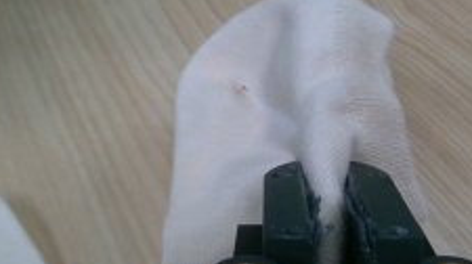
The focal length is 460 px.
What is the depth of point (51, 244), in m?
0.144
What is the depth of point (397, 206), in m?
0.081
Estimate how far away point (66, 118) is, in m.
0.173
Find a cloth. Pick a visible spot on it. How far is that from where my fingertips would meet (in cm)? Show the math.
Where the fingertips would meet: pixel (322, 212), depth ≈ 11.2 cm
Cloth: pixel (286, 97), depth ≈ 10.1 cm
Ahead = object depth − fingertip depth = 10.1 − 11.2 = -1.1 cm
Right of the fingertips ≈ -0.9 cm
Down from the fingertips ≈ -2.6 cm
Total distance = √(ahead² + right² + down²) = √((-1.1)² + (-0.9)² + (-2.6)²) = 3.0 cm
